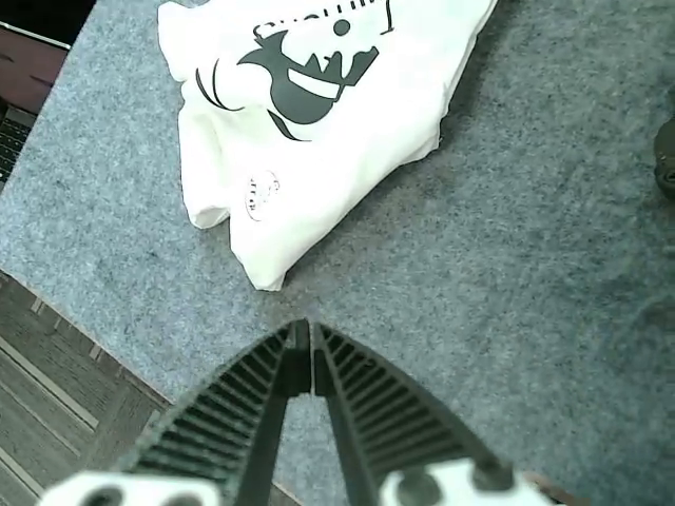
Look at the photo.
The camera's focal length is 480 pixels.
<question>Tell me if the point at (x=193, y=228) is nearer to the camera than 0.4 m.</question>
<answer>yes</answer>
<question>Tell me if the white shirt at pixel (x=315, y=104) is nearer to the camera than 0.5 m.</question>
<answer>yes</answer>
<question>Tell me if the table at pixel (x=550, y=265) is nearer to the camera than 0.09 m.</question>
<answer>no</answer>
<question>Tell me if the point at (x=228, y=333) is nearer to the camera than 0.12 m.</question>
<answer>no</answer>
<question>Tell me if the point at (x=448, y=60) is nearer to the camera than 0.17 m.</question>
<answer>no</answer>
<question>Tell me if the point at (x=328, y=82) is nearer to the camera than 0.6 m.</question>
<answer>yes</answer>
